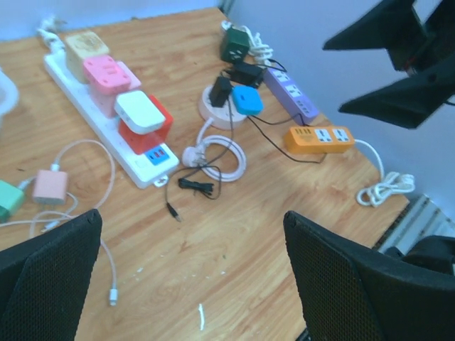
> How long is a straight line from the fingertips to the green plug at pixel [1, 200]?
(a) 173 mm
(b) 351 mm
b
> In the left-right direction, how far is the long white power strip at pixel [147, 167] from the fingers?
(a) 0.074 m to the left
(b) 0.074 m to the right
a
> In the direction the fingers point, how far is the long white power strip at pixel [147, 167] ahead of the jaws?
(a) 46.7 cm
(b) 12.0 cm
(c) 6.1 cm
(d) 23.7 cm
d
